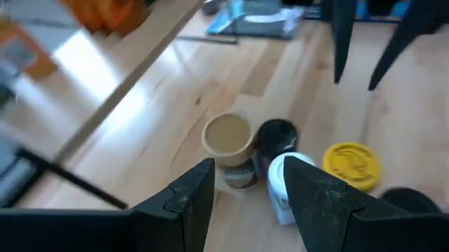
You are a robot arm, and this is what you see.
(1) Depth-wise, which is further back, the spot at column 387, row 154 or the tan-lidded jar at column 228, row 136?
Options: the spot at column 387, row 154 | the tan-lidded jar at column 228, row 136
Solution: the spot at column 387, row 154
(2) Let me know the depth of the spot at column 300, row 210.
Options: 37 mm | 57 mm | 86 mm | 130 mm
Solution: 86 mm
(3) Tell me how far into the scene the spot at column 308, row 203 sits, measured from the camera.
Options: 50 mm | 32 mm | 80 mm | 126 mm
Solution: 80 mm
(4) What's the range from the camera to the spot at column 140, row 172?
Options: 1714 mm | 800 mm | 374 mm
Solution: 374 mm
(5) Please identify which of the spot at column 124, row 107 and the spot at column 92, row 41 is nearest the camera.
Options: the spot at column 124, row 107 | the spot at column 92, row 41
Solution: the spot at column 92, row 41
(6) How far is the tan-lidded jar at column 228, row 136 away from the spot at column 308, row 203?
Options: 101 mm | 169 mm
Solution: 169 mm
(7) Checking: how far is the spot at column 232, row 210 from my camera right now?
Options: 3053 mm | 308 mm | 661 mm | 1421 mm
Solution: 308 mm
